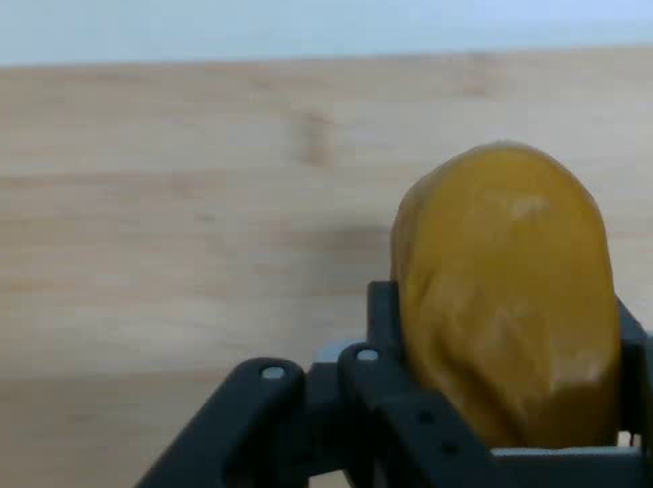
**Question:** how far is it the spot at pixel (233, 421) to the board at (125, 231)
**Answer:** 177 mm

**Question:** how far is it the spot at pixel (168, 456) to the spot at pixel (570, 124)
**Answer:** 222 mm

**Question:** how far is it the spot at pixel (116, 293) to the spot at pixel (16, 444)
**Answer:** 57 mm

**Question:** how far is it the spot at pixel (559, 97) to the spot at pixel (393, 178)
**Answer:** 71 mm

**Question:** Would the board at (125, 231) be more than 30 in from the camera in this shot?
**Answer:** Nope

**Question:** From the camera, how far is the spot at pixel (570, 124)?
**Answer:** 295 mm

